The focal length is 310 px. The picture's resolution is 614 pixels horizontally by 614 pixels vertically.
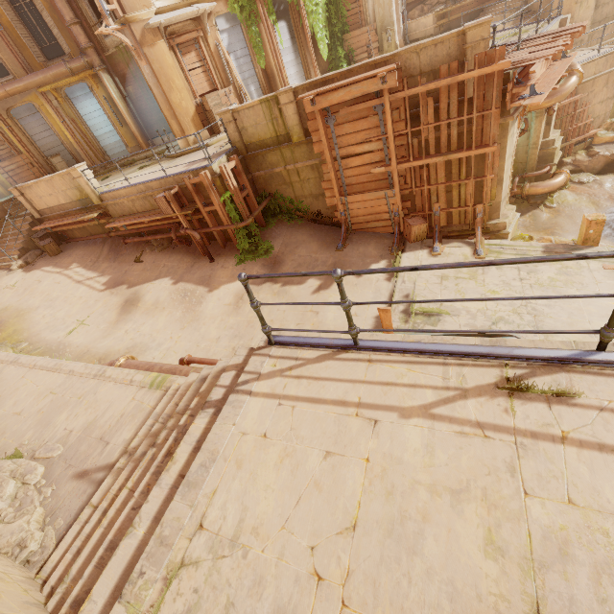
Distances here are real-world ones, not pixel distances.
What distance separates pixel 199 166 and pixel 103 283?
20.6 ft

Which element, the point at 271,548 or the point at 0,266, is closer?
the point at 271,548

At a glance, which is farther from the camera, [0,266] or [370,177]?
[0,266]

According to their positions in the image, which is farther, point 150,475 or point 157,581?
point 150,475

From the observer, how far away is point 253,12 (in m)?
13.9

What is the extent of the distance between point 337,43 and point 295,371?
67.1ft

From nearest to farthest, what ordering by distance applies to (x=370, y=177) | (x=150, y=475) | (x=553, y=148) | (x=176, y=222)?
(x=150, y=475)
(x=370, y=177)
(x=176, y=222)
(x=553, y=148)

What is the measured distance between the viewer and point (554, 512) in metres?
1.87

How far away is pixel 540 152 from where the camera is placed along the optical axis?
1336 cm

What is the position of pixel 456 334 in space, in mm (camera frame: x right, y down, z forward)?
(2940, 539, 6051)

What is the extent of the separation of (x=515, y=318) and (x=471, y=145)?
16.6 feet

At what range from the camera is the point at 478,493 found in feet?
6.73

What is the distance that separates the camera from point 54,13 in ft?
49.7

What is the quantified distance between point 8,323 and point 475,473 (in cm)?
1547

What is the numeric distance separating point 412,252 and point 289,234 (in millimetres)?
4555

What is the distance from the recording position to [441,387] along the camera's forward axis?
268 cm

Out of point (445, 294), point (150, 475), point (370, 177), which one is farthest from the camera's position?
point (370, 177)

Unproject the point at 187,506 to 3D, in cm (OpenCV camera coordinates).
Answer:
(-100, 166, 256)

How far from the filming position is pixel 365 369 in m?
3.06

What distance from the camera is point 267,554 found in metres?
2.15

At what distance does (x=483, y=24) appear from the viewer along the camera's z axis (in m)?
7.15

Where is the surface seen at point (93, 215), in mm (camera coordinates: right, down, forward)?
(-8637, -3707, 12422)

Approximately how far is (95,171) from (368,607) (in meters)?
23.4
